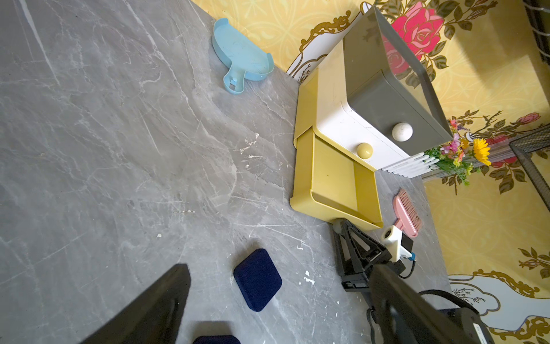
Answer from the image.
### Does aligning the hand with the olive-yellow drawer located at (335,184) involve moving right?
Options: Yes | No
Yes

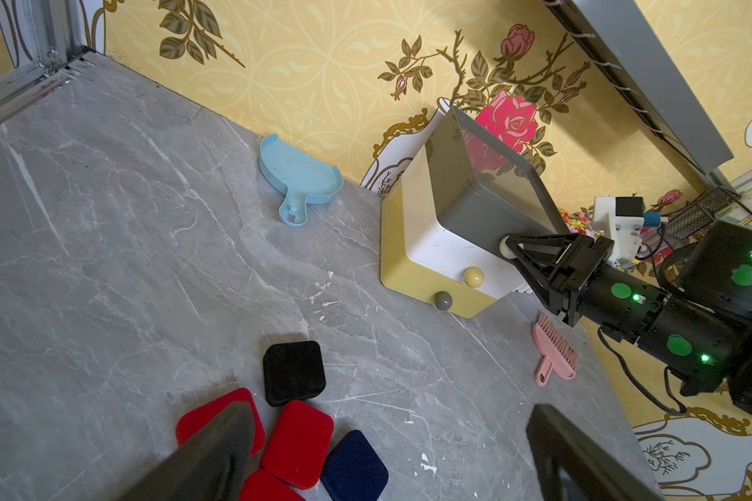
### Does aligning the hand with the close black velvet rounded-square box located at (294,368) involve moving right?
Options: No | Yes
No

